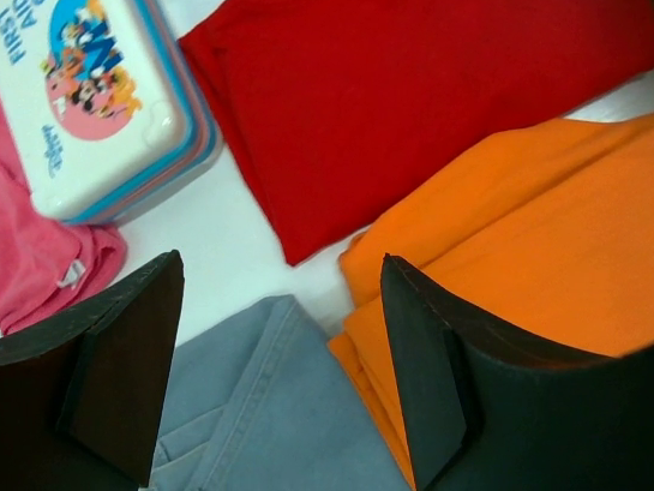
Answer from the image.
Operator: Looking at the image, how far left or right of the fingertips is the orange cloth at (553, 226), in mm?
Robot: right: 151 millimetres
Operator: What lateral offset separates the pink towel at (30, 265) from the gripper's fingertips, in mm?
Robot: left: 238 millimetres
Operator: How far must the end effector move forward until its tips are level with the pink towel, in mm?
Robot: about 148 millimetres
